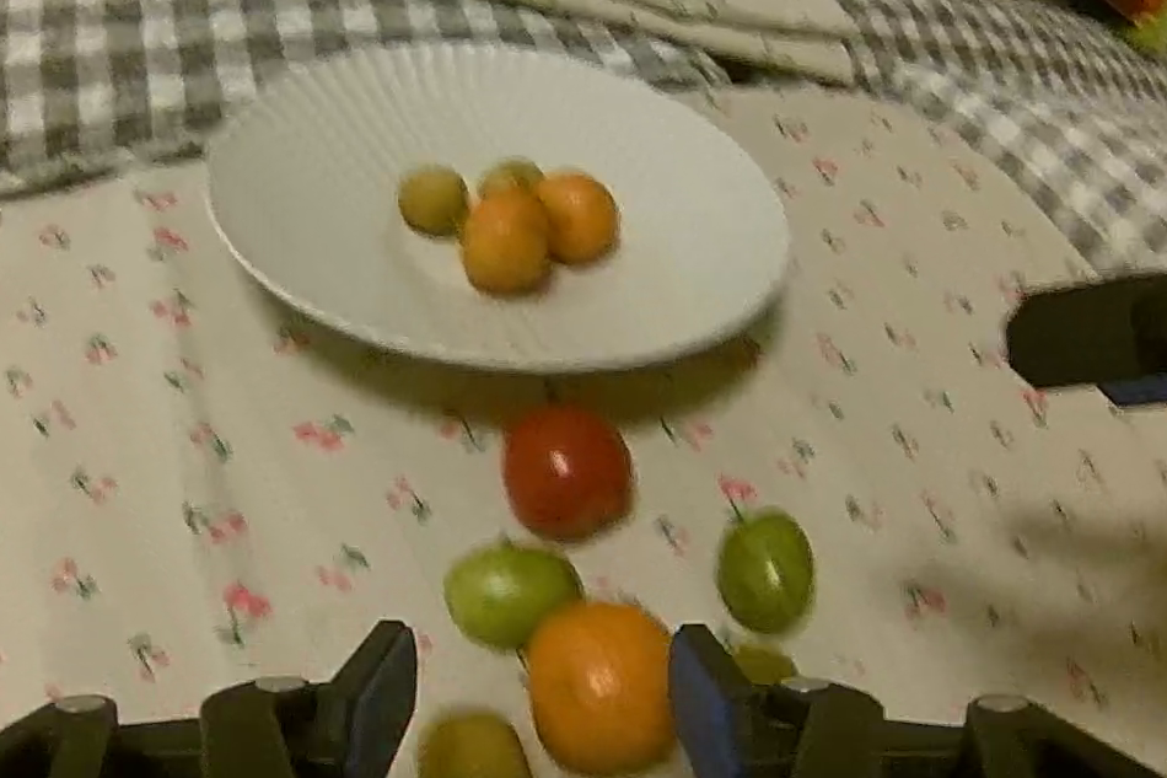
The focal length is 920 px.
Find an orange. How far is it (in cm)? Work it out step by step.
Position in the image: (600, 664)
Endpoints: (594, 603), (605, 777)
Size in the image = √((605 - 594)² + (777 - 603)²) = 174 px
Actual size ≈ 4.0 cm
Distance from the camera = focal length × actual size / size in the image = 920 × 4.0 / 174 = 21.1 cm
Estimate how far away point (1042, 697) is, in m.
0.24
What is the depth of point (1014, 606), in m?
0.27
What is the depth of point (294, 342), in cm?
29.6
